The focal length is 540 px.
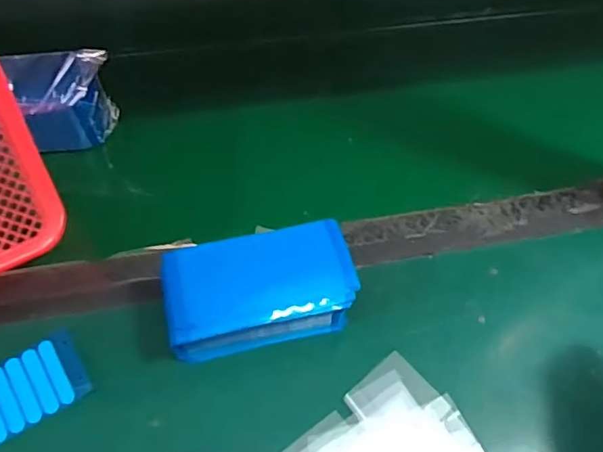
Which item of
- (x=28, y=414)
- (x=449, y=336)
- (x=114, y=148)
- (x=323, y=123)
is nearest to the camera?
(x=28, y=414)

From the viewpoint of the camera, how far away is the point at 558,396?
375 mm

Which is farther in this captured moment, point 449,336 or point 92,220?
point 92,220

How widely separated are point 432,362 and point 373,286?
0.071 metres

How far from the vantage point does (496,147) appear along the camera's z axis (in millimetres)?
626

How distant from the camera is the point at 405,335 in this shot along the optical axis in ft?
1.296

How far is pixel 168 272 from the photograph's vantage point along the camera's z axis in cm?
35.5

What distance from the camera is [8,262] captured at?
1.135 feet

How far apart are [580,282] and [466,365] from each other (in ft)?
0.394

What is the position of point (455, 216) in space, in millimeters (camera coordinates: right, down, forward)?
(129, -6, 457)

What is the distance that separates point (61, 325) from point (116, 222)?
0.143 meters

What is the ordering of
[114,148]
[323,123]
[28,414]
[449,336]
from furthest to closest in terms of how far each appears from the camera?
[323,123] → [114,148] → [449,336] → [28,414]

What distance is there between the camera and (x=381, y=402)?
14.40 inches

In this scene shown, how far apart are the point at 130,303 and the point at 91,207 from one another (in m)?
0.142

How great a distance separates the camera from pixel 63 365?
14.46 inches

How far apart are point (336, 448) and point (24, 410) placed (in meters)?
0.209

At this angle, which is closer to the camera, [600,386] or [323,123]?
[600,386]

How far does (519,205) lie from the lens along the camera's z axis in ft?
1.520

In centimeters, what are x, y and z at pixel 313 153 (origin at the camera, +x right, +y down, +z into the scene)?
(1.3, -7.7, 59.8)

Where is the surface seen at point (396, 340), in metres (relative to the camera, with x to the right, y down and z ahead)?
(0.070, 0.085, 0.392)

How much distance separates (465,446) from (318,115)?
38.3cm

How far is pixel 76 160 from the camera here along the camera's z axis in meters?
0.470

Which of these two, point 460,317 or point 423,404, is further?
point 460,317
